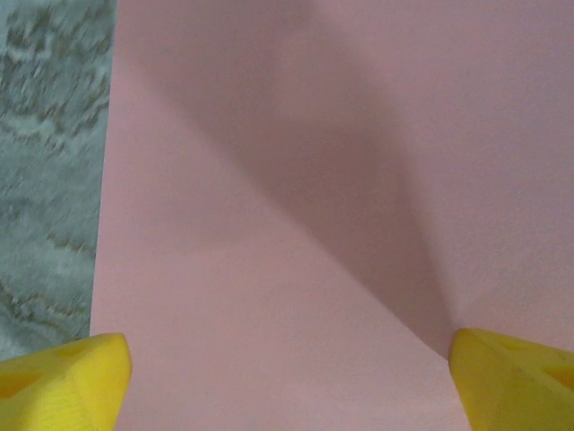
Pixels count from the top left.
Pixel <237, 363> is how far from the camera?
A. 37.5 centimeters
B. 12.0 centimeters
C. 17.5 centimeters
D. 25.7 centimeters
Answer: B. 12.0 centimeters
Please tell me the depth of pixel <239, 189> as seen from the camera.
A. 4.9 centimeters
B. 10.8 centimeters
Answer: B. 10.8 centimeters
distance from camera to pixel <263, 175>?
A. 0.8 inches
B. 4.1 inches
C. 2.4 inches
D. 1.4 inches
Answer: B. 4.1 inches
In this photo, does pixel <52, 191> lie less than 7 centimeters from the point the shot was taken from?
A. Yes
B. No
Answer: B. No
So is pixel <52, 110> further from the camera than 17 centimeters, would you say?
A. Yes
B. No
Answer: B. No
